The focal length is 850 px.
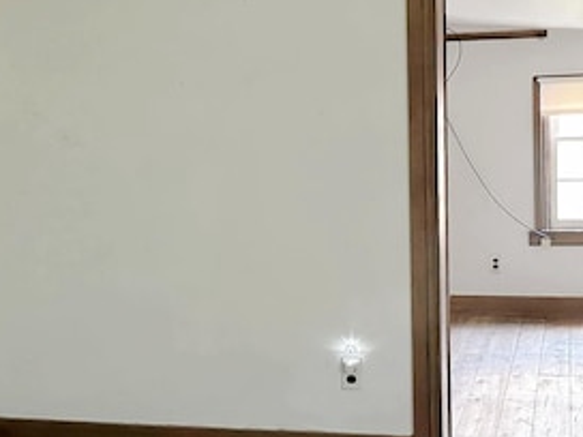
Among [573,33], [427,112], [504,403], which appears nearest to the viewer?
[427,112]

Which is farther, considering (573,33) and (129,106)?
(573,33)

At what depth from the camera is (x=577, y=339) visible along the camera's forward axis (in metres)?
5.75

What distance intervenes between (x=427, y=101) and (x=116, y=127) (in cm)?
129

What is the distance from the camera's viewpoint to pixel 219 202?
3.48 meters

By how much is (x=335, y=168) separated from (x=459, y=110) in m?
3.92

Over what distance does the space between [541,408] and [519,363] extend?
3.26 feet

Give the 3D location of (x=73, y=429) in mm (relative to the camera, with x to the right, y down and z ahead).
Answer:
(-896, 882, 3713)

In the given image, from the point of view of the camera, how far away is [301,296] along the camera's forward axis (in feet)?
11.2

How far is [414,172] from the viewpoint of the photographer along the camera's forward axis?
3225mm

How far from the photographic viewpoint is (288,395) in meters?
3.44

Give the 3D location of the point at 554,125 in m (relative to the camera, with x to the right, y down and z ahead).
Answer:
(2.19, -0.78, 6.85)

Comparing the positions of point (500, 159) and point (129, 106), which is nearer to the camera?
point (129, 106)

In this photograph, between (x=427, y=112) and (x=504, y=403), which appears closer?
(x=427, y=112)

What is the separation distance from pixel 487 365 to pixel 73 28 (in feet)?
9.99

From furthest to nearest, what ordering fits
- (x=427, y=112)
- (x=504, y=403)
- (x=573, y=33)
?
(x=573, y=33) > (x=504, y=403) > (x=427, y=112)

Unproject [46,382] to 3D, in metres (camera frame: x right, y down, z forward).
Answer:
(-1.02, 0.69, 3.75)

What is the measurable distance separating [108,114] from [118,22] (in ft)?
1.24

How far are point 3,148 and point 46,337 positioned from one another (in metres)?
0.81

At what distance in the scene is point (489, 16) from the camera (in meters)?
5.84

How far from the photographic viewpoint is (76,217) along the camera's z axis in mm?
3664

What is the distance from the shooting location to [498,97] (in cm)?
688

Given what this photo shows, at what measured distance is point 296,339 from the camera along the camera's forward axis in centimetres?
342
